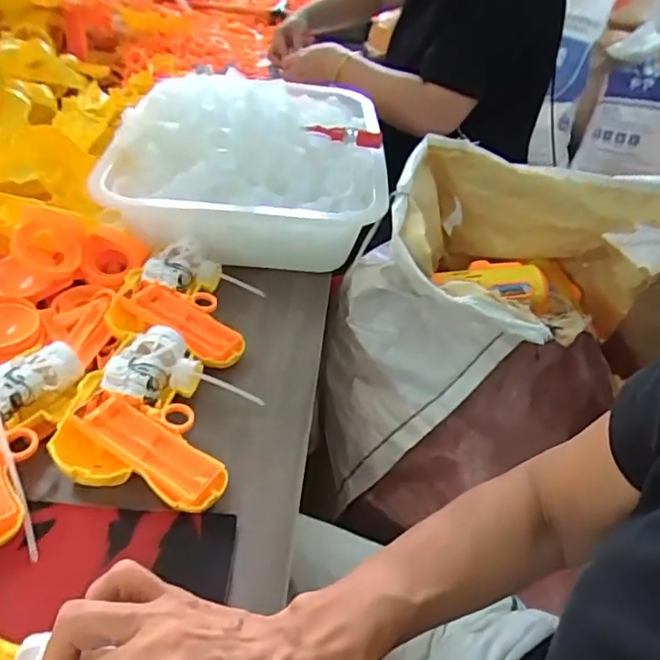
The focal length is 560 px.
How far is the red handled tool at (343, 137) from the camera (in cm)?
64.0
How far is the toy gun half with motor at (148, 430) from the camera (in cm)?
42.7
